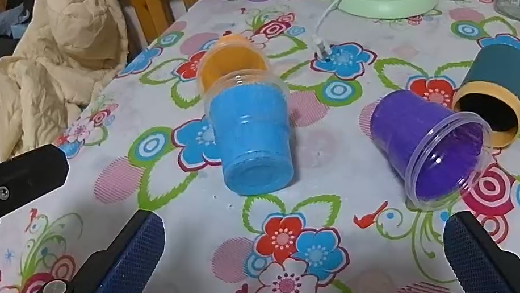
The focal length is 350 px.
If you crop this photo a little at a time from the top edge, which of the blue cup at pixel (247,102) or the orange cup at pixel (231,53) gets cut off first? the orange cup
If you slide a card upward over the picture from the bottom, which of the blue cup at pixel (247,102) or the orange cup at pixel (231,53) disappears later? the orange cup
